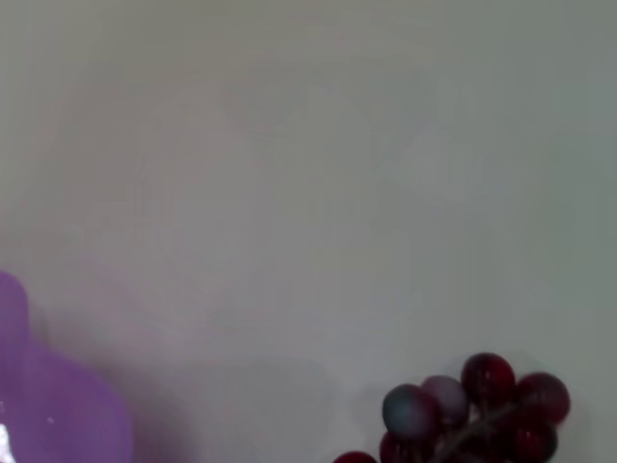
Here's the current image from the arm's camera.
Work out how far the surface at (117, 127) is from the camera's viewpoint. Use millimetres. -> 316 mm
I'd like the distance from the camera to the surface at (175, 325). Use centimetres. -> 26.6 cm
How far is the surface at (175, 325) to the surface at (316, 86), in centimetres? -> 14.7 cm
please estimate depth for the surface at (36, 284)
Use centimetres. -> 28.0 cm
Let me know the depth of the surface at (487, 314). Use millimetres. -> 254 mm
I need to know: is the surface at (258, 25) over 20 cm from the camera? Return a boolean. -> true
